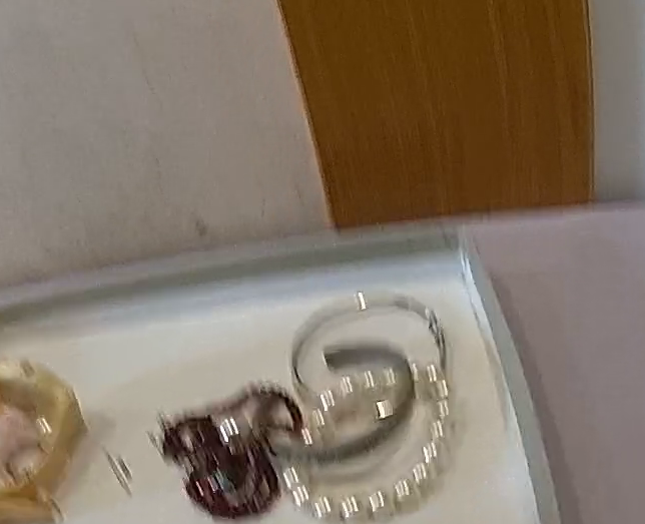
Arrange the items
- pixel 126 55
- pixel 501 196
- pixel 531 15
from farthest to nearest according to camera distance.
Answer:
pixel 501 196 → pixel 126 55 → pixel 531 15

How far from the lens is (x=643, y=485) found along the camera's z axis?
191 mm

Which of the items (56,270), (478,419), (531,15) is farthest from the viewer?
(56,270)

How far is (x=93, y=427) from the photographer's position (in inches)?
10.23

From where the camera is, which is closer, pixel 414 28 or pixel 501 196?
pixel 414 28

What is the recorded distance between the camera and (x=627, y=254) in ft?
1.002

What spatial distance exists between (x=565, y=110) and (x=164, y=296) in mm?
242

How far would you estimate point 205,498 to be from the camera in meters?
0.213

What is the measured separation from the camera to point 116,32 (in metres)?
0.318

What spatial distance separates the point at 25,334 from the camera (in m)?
0.327

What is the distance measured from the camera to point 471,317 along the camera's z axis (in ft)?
0.911

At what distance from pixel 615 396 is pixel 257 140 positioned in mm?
234

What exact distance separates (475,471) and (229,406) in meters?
0.107

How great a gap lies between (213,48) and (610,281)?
23.8 centimetres

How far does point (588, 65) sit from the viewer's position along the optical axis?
305mm

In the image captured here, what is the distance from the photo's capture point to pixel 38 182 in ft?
1.209

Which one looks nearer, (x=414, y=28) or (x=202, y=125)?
(x=414, y=28)

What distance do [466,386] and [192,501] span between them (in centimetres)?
11.7

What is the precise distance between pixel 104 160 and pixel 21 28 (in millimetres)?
99

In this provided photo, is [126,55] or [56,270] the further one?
[56,270]

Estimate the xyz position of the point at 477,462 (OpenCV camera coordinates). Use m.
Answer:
(0.058, 0.069, 0.211)

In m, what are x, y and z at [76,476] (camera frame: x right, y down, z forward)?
(-0.103, 0.089, 0.236)

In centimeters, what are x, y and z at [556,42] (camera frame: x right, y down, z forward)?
(12.6, -12.0, 30.0)
